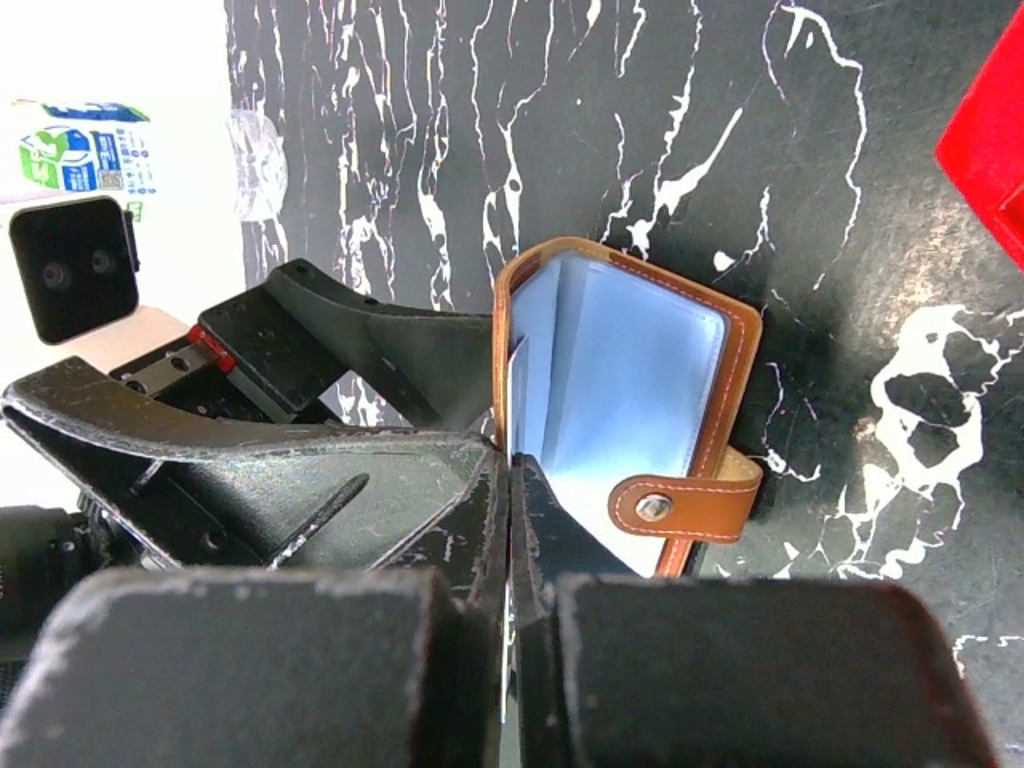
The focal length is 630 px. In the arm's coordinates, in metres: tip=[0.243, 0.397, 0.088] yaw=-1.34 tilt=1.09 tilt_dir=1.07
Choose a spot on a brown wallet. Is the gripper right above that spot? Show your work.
Brown wallet: pixel (706, 504)
Going straight down, the gripper lands at: (637, 439)
Offset right in the picture ≈ 0.022 m
Offset up in the picture ≈ -0.012 m
Picture right, in the arm's axes = (cos(yaw), sin(yaw)) = (cos(-1.34), sin(-1.34)) = (0.229, -0.973)
Picture up, in the arm's axes = (-sin(yaw), cos(yaw)) = (0.973, 0.229)
Move = offset right × picture right + offset up × picture up = 0.022 × (0.229, -0.973) + (-0.012) × (0.973, 0.229) = (-0.007, -0.024) m
Goal = tip + move = (0.243, 0.397) + (-0.007, -0.024) = (0.236, 0.373) m
Distance to move = √((-0.007)² + (-0.024)²) = 0.025 m
Lined up (within 0.02 m)? 0.025 ≥ 0.02, so no
